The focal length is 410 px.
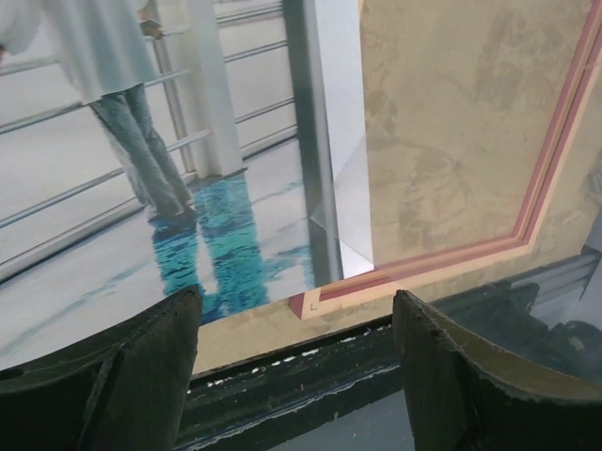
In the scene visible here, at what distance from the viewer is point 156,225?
24.6 centimetres

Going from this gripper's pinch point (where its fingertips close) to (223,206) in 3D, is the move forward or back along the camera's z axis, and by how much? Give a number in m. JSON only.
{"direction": "forward", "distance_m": 0.111}

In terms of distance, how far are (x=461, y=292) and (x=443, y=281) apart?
0.171 feet

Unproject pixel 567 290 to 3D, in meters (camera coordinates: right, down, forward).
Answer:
(0.460, 0.113, 0.668)

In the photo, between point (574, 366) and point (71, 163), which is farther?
point (574, 366)

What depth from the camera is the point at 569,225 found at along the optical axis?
0.569m

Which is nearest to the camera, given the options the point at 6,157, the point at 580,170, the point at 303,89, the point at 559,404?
the point at 559,404

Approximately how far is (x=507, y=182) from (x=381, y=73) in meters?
0.233

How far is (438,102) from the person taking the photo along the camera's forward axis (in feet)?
1.084

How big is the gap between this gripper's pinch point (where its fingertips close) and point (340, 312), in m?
0.238

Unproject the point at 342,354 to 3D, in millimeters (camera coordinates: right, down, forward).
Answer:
(43, 132, 408)

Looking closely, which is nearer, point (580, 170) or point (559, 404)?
point (559, 404)

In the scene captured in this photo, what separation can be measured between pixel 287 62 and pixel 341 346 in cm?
27.8

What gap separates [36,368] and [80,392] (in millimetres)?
14

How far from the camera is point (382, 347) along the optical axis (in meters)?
0.440

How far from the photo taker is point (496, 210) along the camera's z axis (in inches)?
17.56

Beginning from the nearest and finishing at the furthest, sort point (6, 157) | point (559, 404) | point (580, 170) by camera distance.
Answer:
point (559, 404) < point (6, 157) < point (580, 170)

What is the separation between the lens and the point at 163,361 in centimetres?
10.9

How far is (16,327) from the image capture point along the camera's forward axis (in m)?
0.230

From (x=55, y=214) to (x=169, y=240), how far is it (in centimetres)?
6.3

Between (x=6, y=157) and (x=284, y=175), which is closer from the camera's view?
(x=6, y=157)

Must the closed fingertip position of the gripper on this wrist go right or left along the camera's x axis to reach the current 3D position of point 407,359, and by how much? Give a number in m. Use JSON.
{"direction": "right", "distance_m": 0.034}

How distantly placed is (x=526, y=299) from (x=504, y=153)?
0.278m

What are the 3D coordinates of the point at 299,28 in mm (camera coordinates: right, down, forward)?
(-1, -112, 229)

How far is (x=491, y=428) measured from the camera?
65mm

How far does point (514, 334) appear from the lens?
1.623 feet

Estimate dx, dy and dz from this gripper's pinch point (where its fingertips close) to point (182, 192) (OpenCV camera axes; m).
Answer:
(-0.070, -0.046, 0.097)
